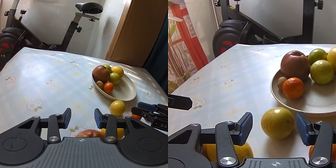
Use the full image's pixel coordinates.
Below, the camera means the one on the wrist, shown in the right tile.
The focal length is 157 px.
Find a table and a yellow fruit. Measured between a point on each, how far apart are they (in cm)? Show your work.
Table: pixel (231, 87), depth ≈ 38.0 cm
Yellow fruit: pixel (277, 123), depth ≈ 20.2 cm
Gap in the image plane ≈ 11.9 cm
Depth gap = 38.0 - 20.2 = 17.8 cm
Total distance = √(gap in the image plane² + depth gap²) = √(11.9² + 17.8²) = 21.4 cm
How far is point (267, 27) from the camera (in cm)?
124.4
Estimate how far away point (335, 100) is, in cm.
25.2
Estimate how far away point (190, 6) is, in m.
1.068
